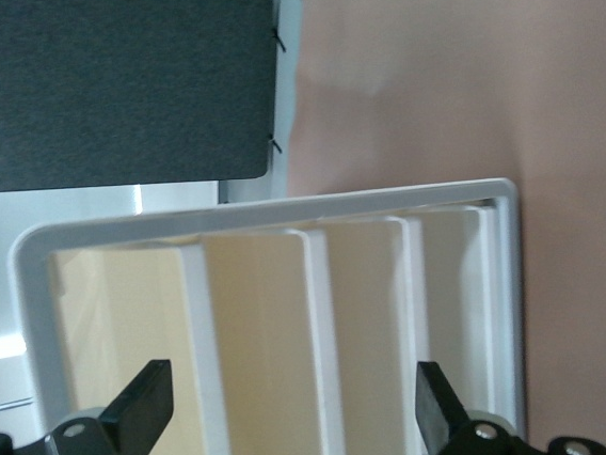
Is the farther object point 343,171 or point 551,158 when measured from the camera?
point 343,171

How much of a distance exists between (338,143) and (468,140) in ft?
0.714

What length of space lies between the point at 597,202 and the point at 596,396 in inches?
4.72

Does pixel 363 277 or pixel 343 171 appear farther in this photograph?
pixel 343 171

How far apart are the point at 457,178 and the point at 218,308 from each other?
0.226 metres

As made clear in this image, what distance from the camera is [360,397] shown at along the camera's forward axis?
27.0cm

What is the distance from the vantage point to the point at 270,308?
22.8cm

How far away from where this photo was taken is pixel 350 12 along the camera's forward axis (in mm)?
463

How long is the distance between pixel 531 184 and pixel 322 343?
0.178 metres

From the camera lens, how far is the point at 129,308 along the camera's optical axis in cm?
21.2

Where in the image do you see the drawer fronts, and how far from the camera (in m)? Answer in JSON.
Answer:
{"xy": [292, 398], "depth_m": 0.235}

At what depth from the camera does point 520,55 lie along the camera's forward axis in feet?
0.893

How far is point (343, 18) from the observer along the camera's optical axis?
18.83 inches

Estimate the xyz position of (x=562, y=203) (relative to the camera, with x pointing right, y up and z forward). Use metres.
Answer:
(0.165, 0.015, 0.255)

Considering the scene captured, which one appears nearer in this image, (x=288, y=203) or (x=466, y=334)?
(x=288, y=203)

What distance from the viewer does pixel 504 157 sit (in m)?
0.293

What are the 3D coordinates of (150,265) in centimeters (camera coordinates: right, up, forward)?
(-7.4, -1.9, 20.6)

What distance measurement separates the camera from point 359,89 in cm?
46.2
